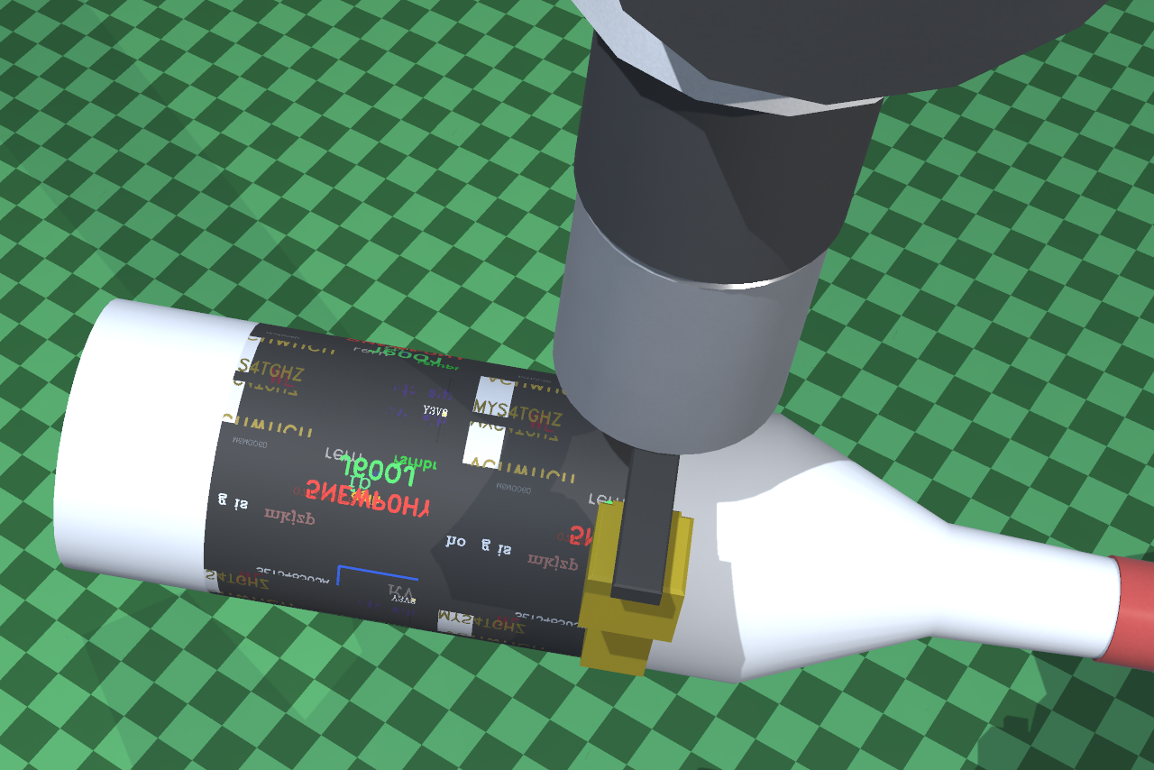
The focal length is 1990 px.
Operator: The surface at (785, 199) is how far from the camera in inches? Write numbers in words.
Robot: Sixteen inches.
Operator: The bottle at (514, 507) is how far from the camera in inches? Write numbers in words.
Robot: Twenty inches.
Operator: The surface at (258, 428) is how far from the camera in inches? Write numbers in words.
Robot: Twenty inches.
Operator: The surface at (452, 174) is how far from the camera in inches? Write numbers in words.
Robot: Ninety inches.
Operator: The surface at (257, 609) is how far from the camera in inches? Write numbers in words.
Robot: Seventy-seven inches.
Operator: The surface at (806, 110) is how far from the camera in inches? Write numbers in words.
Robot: Fifteen inches.
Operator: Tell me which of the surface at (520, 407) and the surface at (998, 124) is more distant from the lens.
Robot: The surface at (998, 124).
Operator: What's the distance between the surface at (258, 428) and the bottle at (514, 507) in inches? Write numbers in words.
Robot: Three inches.
